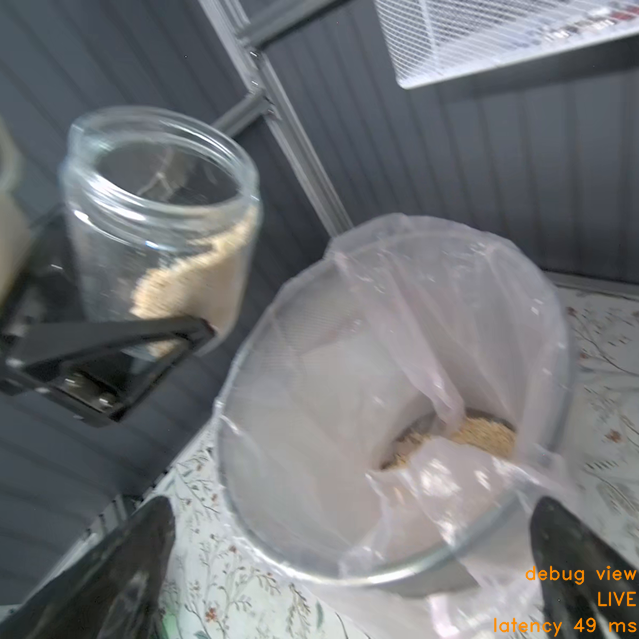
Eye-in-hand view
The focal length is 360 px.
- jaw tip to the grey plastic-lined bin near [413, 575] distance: 9.6 cm.
